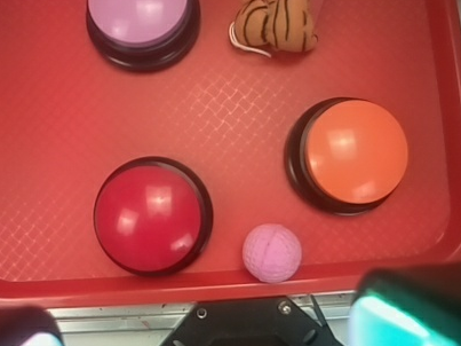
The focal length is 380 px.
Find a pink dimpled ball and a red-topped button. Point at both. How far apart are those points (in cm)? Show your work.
Pink dimpled ball: at (273, 252), depth: about 26.2 cm
Red-topped button: at (149, 215), depth: about 24.9 cm
Difference across the image: about 8.8 cm
Depth difference = 26.2 - 24.9 = 1.3 cm
Distance = sqrt(difference across the image^2 + depth difference^2) = sqrt(8.8^2 + 1.3^2) = 8.9 cm
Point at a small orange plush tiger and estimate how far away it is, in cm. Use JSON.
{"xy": [276, 22], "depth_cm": 26.2}
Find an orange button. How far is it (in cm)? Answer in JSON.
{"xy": [354, 152], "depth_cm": 25.6}
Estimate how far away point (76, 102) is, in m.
0.291
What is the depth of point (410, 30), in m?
0.299
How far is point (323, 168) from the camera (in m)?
0.259
